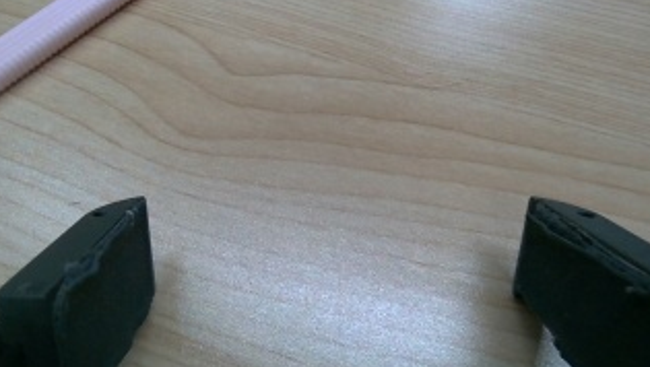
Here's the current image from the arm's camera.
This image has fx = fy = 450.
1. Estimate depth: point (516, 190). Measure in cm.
Roughly 11.8 centimetres
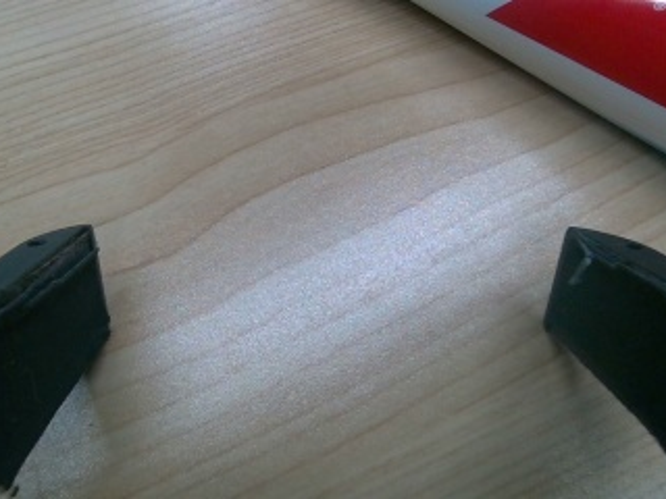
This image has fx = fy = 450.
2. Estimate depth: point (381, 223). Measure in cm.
Roughly 10.8 centimetres
